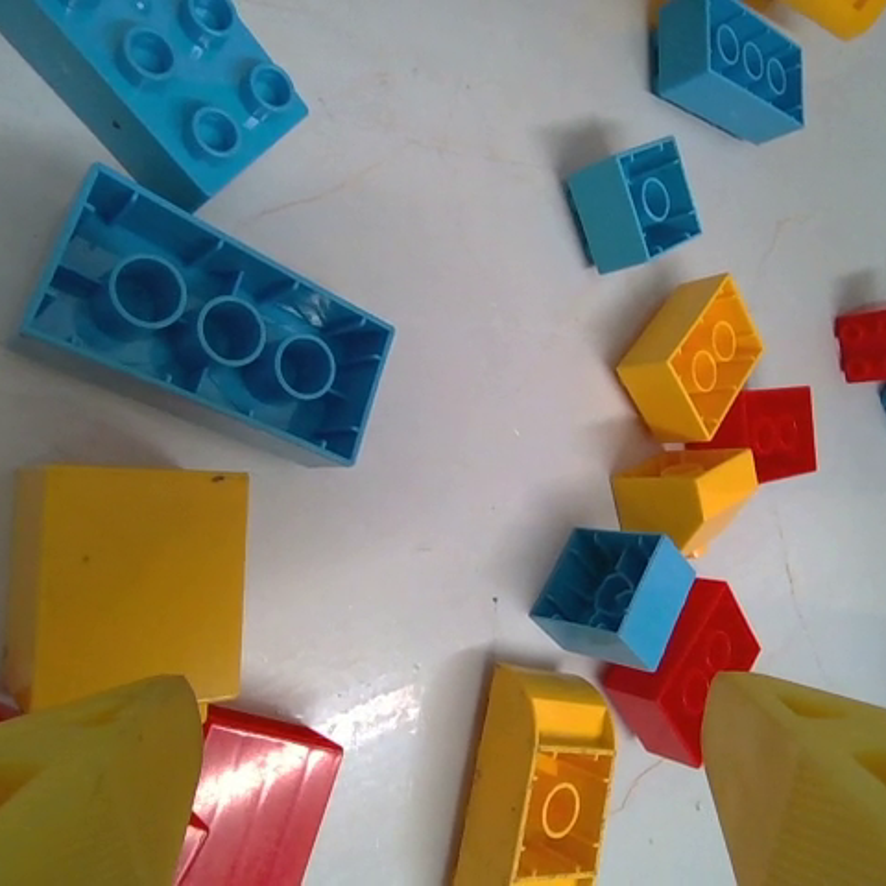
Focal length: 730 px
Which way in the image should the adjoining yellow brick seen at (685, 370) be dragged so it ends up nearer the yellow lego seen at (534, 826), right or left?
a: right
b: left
b
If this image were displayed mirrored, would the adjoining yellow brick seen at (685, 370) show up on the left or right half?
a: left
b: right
a
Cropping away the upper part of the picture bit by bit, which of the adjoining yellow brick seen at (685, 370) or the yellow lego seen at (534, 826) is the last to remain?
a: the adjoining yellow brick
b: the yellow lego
b
